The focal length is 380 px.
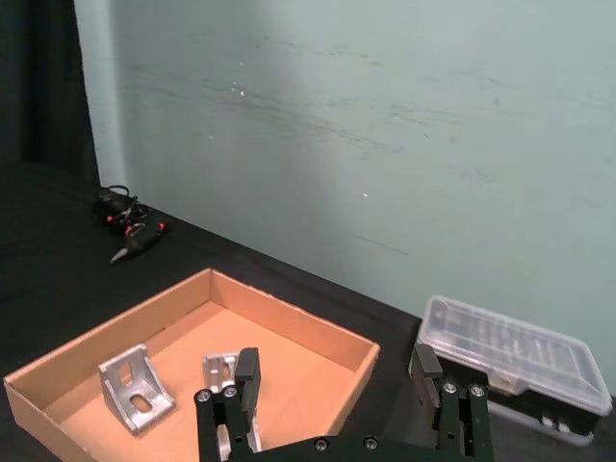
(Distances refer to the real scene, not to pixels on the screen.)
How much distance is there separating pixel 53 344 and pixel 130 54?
2.781 ft

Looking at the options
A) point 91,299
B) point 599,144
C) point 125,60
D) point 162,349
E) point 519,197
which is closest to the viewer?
point 162,349

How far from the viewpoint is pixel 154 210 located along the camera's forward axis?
634mm

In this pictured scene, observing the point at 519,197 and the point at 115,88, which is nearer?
the point at 519,197

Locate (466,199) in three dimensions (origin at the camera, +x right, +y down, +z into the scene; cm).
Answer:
(27.0, -5.5, 64.1)

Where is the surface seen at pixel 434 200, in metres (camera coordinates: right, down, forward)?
(0.225, -0.055, 0.669)

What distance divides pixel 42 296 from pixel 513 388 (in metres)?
0.463

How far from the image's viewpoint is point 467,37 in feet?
1.874

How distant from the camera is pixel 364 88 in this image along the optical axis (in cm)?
67.3

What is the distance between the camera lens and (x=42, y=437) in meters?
0.249

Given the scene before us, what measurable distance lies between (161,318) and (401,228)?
48.3 cm

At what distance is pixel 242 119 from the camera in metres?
0.830

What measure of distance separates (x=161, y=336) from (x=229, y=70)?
24.90 inches

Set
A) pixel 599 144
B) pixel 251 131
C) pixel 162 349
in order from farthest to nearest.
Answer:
1. pixel 251 131
2. pixel 599 144
3. pixel 162 349

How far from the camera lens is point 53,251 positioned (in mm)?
473

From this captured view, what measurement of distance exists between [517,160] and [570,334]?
0.303 m

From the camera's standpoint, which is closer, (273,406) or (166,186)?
(273,406)

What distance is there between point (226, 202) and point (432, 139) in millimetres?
507

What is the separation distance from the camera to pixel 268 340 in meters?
0.380

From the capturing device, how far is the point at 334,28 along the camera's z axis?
0.670 meters

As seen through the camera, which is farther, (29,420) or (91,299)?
(91,299)

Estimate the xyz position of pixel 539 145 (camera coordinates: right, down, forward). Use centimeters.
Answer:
(34.9, -12.9, 56.4)

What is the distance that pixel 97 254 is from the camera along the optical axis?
481mm
